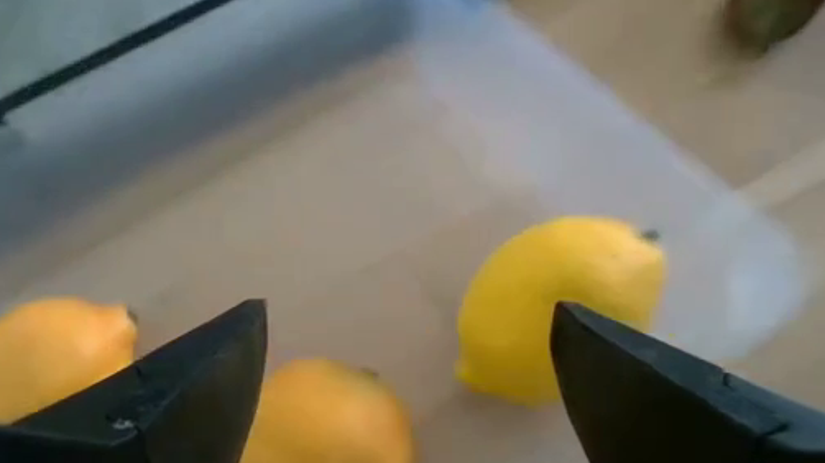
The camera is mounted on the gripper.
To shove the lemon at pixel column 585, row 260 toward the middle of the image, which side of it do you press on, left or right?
Right
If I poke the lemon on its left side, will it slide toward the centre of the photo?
No
